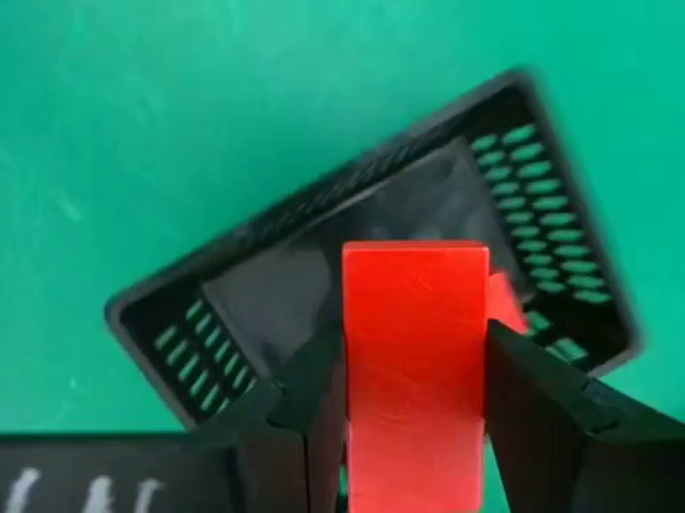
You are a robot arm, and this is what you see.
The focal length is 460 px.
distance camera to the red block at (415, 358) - 3.5 inches
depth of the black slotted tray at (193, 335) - 7.0 inches
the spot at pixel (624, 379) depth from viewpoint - 8.7 inches
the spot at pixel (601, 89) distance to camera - 7.7 inches
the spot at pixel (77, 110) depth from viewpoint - 7.2 inches
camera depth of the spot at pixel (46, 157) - 7.3 inches
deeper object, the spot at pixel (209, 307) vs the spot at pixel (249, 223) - the spot at pixel (209, 307)
